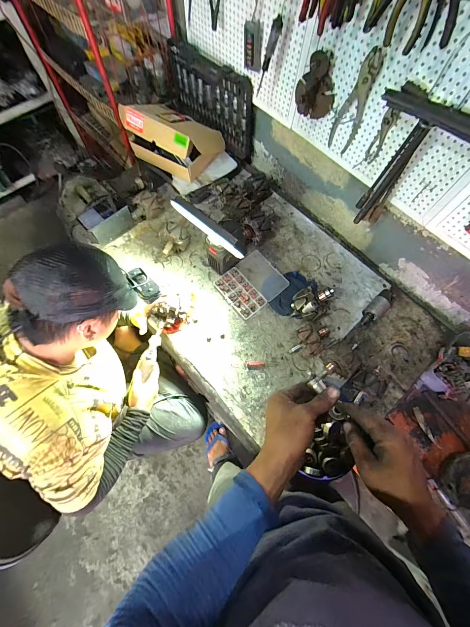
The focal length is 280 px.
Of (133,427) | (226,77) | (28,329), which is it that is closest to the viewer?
(28,329)

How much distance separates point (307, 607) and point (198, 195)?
111.8 cm

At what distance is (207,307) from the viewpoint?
932mm

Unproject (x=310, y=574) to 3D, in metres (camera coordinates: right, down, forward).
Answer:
(0.074, 0.258, 0.277)

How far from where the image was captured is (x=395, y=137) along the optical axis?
2.236 ft

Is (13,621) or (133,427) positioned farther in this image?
(13,621)

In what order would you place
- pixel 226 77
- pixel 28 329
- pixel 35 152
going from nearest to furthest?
pixel 28 329, pixel 226 77, pixel 35 152

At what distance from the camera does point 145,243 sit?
40.43 inches

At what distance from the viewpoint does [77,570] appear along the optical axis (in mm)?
1126

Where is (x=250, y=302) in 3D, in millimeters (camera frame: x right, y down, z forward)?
(52, -37, 939)

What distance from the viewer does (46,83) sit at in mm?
1405

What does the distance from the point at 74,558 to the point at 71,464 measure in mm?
968

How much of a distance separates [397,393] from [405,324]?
240 mm

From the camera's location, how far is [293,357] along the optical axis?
2.915 feet

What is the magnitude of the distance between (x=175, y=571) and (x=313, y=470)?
20.24 inches

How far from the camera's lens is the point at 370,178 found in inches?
31.63

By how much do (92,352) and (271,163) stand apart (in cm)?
95.5

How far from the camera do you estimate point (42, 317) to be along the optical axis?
48.7 centimetres

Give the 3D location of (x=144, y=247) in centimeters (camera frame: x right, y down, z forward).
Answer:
(-33.0, -24.2, 102.1)

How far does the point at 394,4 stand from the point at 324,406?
73.9 cm

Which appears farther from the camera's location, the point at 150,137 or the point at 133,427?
the point at 150,137

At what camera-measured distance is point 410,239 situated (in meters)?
0.885

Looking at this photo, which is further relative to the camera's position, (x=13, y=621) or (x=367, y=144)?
(x=13, y=621)
